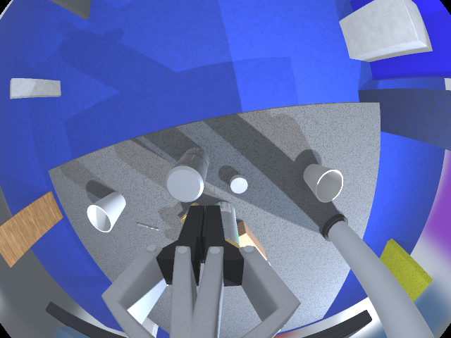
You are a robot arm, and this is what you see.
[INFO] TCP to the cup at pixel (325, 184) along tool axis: 200 mm
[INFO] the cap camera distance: 343 mm
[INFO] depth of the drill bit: 389 mm
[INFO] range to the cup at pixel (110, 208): 298 mm
